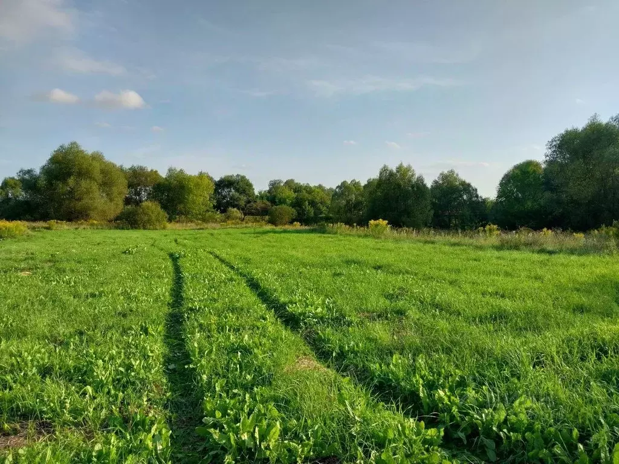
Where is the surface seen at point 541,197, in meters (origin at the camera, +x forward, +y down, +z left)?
(34.16, -3.32, -22.57)

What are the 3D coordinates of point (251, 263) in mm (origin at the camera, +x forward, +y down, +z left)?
(11430, 1031, 1895)

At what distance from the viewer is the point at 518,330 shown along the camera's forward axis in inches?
194

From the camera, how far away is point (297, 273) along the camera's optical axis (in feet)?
31.1

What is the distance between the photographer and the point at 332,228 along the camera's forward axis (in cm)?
2864

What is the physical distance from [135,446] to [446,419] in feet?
8.43

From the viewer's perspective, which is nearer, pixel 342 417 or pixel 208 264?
pixel 342 417

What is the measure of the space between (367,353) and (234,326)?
2.14 metres

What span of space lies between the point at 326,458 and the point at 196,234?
2614 centimetres

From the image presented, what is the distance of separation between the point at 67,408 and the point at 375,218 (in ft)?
113

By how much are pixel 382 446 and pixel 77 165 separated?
50.4 m

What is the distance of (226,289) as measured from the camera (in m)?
7.80

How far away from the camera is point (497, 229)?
72.5 feet

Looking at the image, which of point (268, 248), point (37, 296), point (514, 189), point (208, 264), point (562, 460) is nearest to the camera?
point (562, 460)

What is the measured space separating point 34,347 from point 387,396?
176 inches

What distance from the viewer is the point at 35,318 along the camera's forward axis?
5824mm

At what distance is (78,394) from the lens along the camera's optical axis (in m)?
3.53

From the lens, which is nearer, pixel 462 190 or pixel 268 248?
pixel 268 248

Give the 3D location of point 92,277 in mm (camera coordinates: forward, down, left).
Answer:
(9391, 1218, 5801)

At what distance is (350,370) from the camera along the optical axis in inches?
161

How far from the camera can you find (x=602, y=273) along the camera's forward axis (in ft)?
28.2

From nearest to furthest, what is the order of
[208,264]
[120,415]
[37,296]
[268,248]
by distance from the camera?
1. [120,415]
2. [37,296]
3. [208,264]
4. [268,248]

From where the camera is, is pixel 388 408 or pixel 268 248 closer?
pixel 388 408
